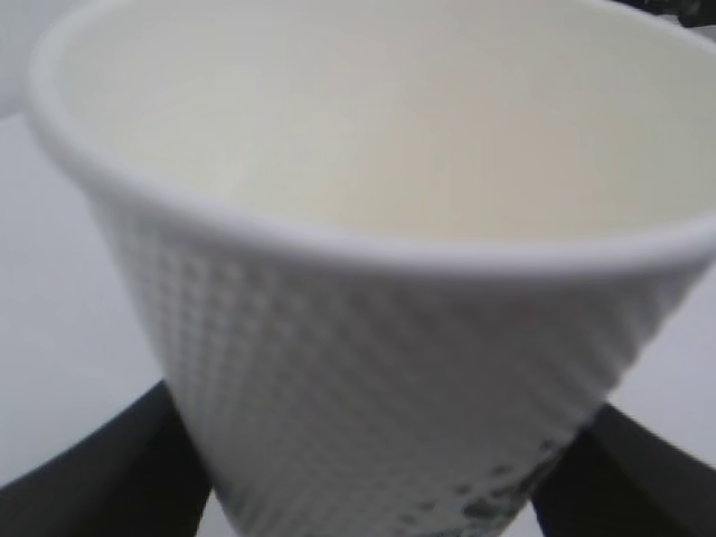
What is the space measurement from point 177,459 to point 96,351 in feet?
0.620

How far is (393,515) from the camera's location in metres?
0.075

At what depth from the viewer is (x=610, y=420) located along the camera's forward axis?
0.090 meters

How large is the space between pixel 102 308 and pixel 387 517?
0.245 metres

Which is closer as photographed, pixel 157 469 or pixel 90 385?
pixel 157 469

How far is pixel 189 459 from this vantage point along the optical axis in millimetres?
100

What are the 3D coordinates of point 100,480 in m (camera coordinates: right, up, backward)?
(-0.034, -0.030, -0.073)

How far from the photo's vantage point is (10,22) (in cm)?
40.4

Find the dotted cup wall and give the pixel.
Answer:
[369,393]

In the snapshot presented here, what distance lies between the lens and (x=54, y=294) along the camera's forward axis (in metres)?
0.285

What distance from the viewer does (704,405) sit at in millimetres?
273

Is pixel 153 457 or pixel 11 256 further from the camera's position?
pixel 11 256

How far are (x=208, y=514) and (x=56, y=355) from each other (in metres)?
0.108

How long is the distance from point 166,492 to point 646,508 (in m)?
0.071

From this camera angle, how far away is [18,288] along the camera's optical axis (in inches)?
11.25

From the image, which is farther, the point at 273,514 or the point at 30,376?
the point at 30,376

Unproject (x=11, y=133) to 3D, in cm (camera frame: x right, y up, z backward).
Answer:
(-24.8, 8.4, -39.8)

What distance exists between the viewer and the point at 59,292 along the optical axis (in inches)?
11.25
